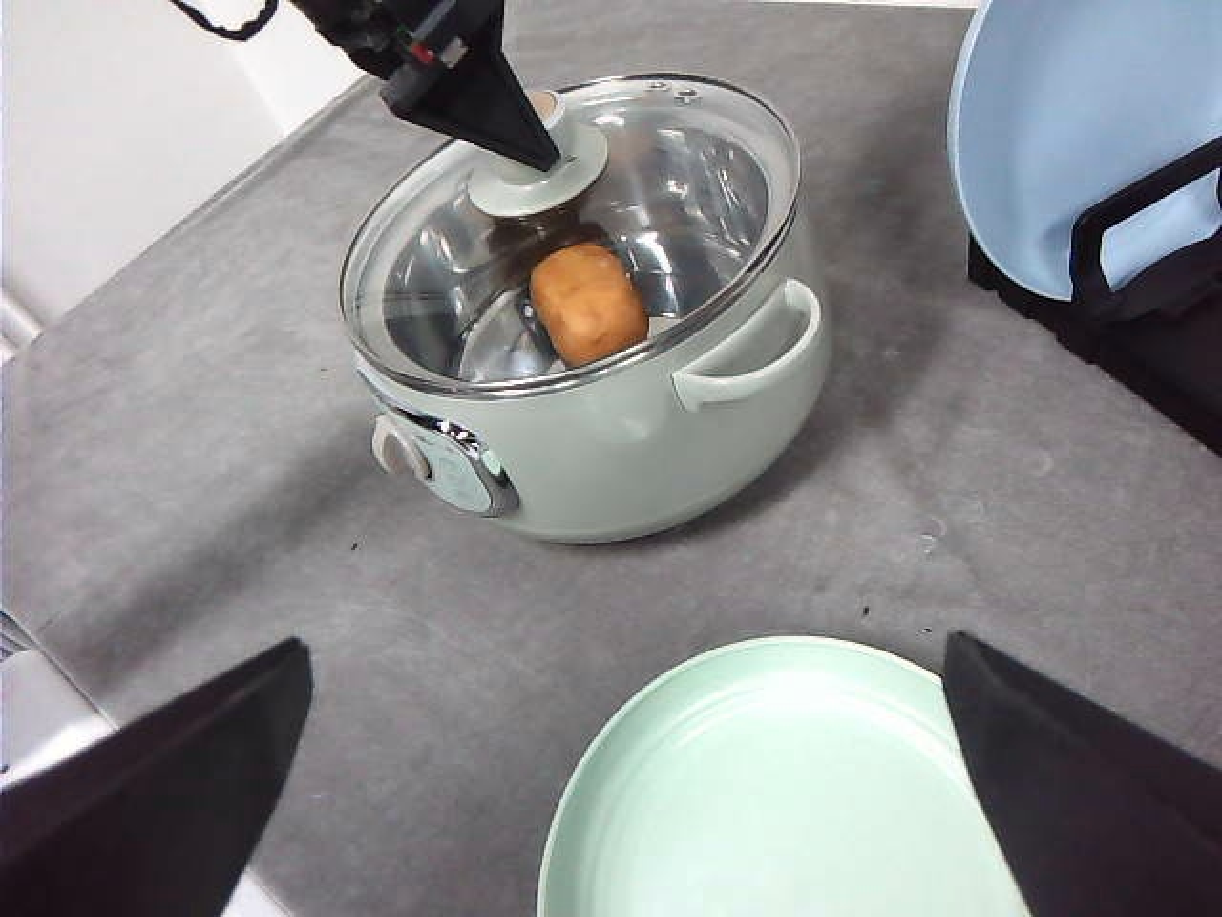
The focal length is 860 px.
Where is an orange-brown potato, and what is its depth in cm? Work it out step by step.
Location: (583, 295)
Opposite edges: (545, 322), (629, 280)
Size in pixels = √((629 - 545)² + (322 - 280)²) = 94 px
Real size ≈ 5.0 cm
Distance from the camera = focal length × real size / size in pixels = 860 × 5.0 / 94 = 45.7 cm
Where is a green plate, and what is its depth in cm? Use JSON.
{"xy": [783, 778], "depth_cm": 36.4}
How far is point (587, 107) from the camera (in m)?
0.490
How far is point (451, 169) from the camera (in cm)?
49.0
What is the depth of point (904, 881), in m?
0.329
